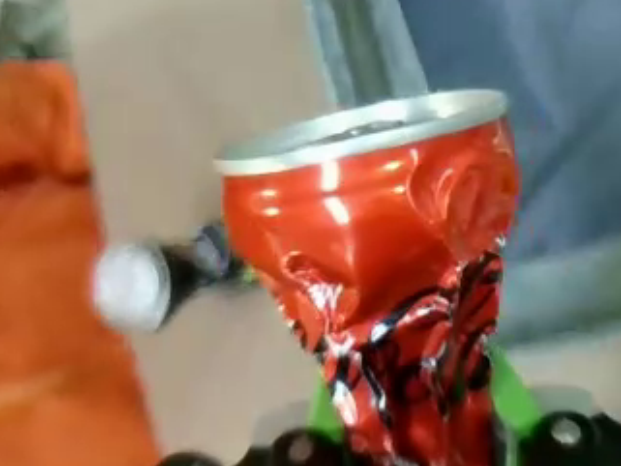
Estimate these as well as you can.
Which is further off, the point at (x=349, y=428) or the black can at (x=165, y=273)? The black can at (x=165, y=273) sits farther back.
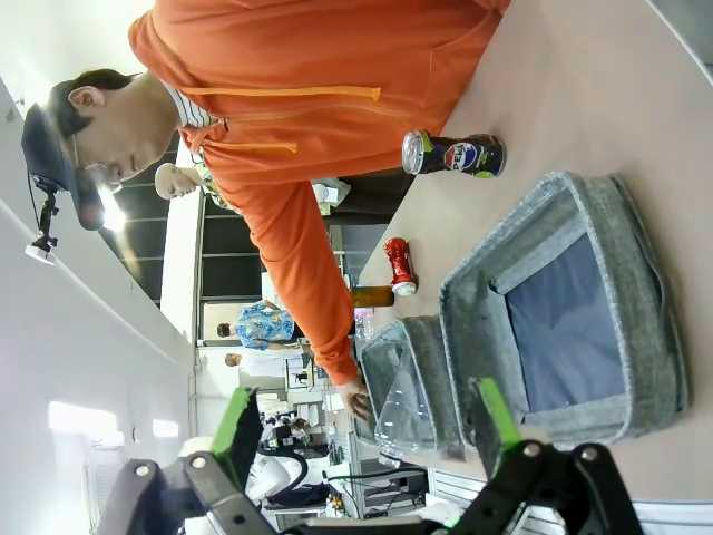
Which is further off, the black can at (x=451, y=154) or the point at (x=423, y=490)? The point at (x=423, y=490) sits farther back.
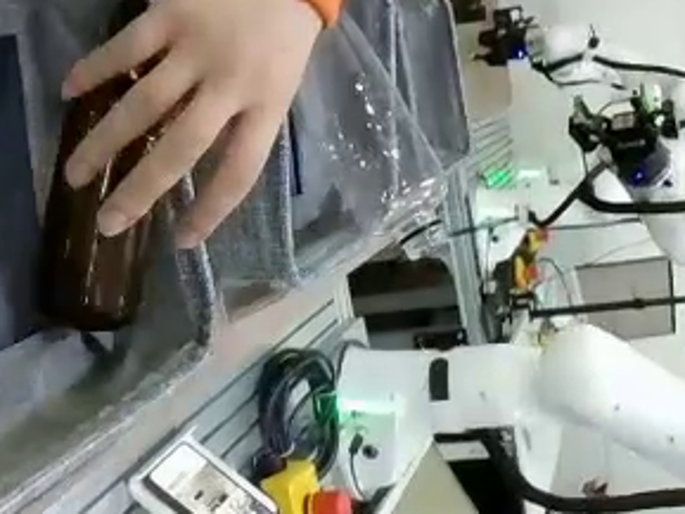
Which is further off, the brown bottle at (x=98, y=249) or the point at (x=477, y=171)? The point at (x=477, y=171) sits farther back.
